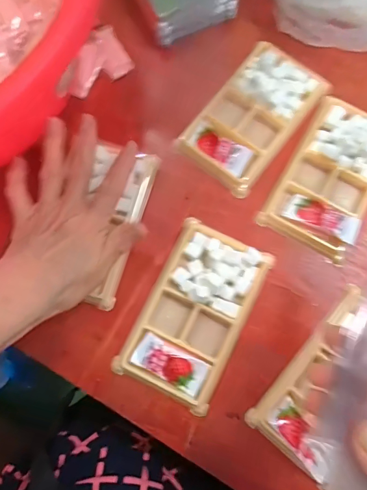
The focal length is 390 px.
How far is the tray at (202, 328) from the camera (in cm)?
31.0
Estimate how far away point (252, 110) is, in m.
0.337
